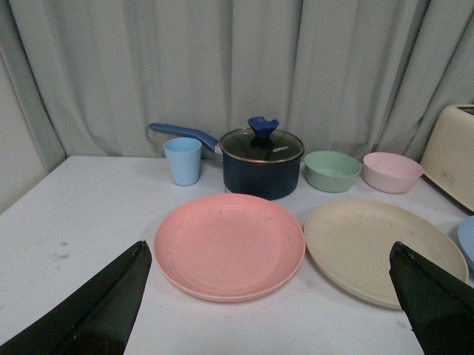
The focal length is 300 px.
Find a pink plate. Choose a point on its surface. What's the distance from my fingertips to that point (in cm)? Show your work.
Where the fingertips would meet: at (262, 244), depth ≈ 10.2 cm
Pink plate: at (230, 246), depth ≈ 46.4 cm
Ahead = object depth - fingertip depth = 46.4 - 10.2 = 36.2 cm
Right of the fingertips ≈ -1.8 cm
Down from the fingertips ≈ 8.0 cm
Total distance = √(ahead² + right² + down²) = √(36.2² + (-1.8)² + 8.0²) = 37.1 cm
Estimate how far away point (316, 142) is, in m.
0.69
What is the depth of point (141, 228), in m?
0.51
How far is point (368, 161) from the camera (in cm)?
66.6
